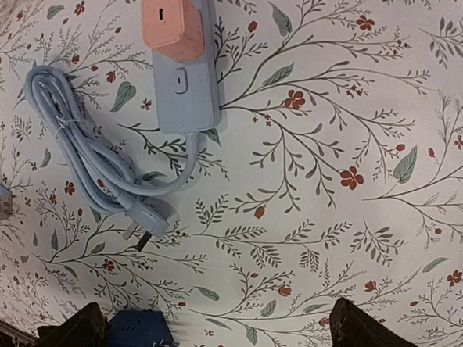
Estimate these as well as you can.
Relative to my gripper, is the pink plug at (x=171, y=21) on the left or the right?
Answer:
Left.
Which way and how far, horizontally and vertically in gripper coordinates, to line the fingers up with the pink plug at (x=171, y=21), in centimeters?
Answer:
2.5 cm left, then 11.5 cm up.
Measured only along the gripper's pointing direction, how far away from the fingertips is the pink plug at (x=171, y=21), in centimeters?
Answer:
9.9 cm.
